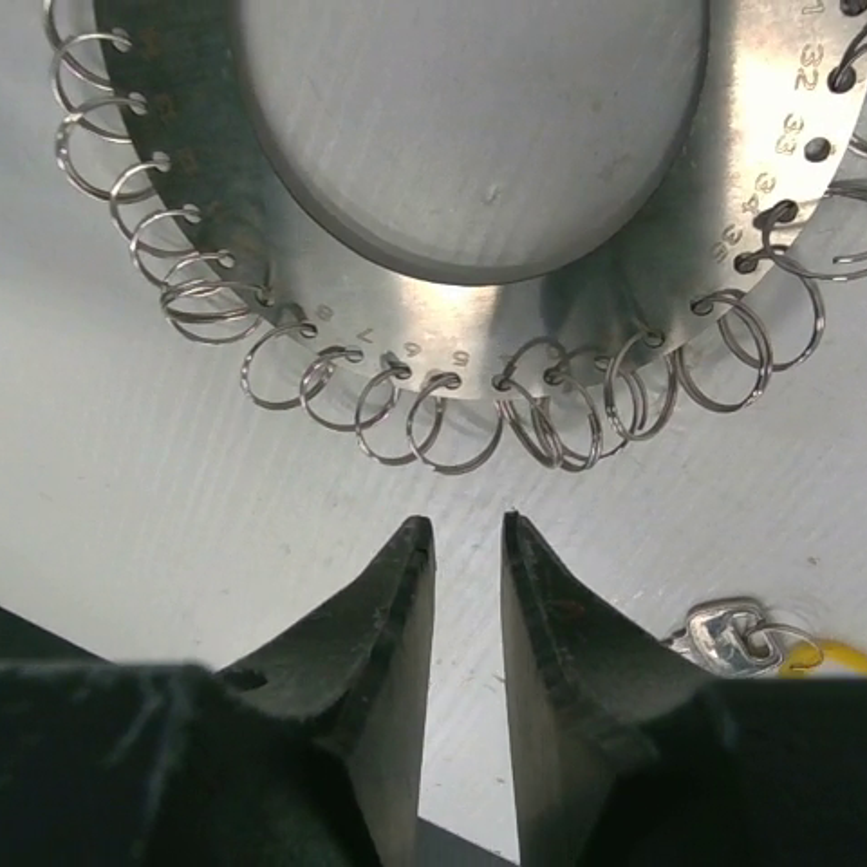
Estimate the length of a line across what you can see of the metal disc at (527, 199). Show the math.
True span: about 13.0 cm
Opposite edges: (163, 199), (817, 199)
Span in the image = 817 - 163 = 654 px
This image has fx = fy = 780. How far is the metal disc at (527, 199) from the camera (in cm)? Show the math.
Depth = focal length * true span / span in the image = 780 * 13.0 / 654 = 15.5 cm
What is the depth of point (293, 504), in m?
0.210
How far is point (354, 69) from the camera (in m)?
0.146
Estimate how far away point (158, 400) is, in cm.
20.0
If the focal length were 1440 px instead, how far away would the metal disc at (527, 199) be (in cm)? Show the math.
Depth = focal length * true span / span in the image = 1440 * 13.0 / 654 = 28.6 cm
